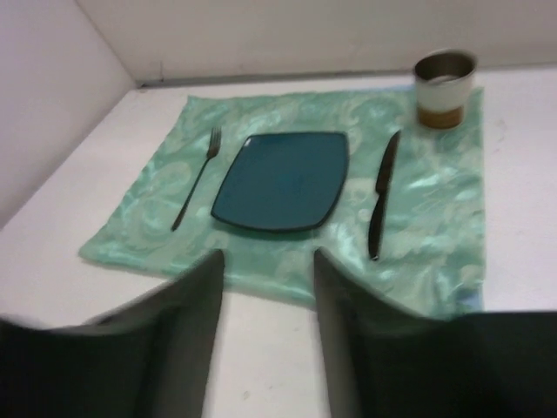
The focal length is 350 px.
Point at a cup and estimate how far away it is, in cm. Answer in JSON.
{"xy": [444, 74], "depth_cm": 46.2}
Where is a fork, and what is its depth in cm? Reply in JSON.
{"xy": [215, 132], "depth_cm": 62.3}
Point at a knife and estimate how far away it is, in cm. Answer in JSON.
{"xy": [387, 163], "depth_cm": 46.7}
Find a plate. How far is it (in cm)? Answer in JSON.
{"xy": [281, 186], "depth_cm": 48.3}
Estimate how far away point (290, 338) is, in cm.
36.9
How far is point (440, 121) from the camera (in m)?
0.462
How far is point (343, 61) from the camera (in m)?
0.648
